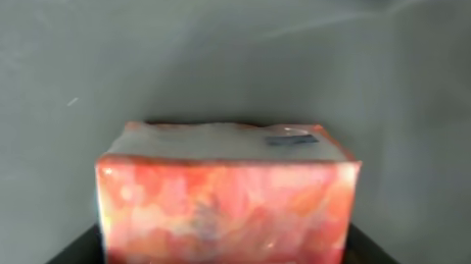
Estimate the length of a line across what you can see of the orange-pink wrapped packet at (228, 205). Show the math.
Physical size ≈ 5.2 cm
Endpoints: (98, 205), (352, 205)
Apparent size = 352 - 98 = 254 px
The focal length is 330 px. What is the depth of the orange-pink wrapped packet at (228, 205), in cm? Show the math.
Depth = focal length · physical size / apparent size = 330 · 5.2 / 254 = 6.8 cm
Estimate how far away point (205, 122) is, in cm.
9.2
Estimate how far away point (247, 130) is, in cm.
8.6
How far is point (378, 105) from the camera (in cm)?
9.2
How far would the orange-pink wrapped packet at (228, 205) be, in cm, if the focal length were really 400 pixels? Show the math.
Depth = focal length · physical size / apparent size = 400 · 5.2 / 254 = 8.2 cm
